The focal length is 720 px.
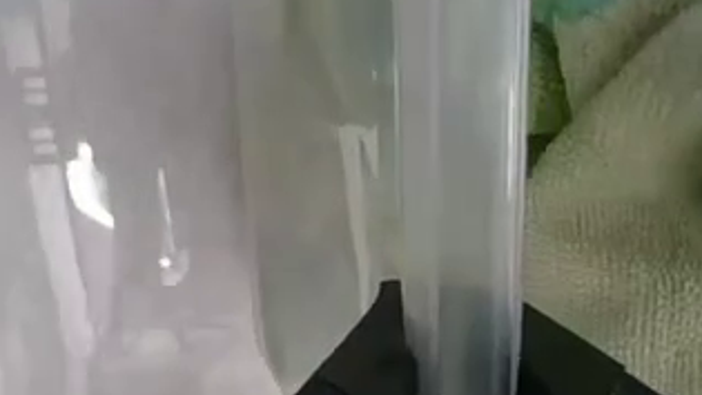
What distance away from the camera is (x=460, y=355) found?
86 mm

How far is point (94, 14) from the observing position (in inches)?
8.71

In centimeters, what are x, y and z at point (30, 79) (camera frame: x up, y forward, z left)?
(3.5, 22.2, 9.6)

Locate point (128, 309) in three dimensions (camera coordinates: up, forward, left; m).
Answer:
(-0.037, 0.246, 0.074)

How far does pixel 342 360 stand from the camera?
0.079 m

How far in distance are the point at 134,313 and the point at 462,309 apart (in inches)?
7.25

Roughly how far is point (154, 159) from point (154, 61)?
0.031m

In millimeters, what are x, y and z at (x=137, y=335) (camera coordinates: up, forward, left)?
(-47, 249, 72)

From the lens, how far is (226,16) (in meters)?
0.227

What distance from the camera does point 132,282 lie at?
0.244m

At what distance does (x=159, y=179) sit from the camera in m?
0.238

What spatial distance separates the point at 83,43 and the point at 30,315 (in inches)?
3.50

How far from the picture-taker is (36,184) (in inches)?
9.02

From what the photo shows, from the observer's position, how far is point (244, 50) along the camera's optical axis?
229mm

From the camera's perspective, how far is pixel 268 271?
0.248 m
